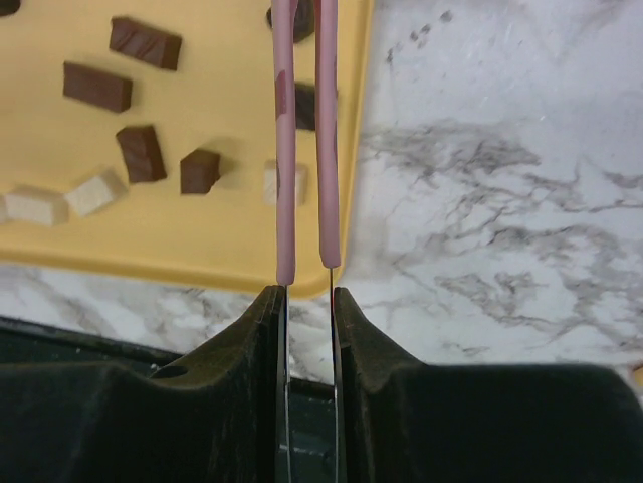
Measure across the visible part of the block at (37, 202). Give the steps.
Physical size ≈ 2.5 cm
Opposite edges: (33, 223), (40, 188)
Size in the image = √((40 − 33)² + (223 − 188)²) = 36 px
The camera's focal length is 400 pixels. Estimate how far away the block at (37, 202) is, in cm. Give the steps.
Distance = focal length × physical size ÷ size in the image = 400 × 2.5 ÷ 36 = 27.8 cm
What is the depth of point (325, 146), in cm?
14.3
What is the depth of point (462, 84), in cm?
22.7
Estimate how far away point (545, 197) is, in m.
0.25
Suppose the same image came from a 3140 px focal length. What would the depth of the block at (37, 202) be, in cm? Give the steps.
Distance = focal length × physical size ÷ size in the image = 3140 × 2.5 ÷ 36 = 218.1 cm
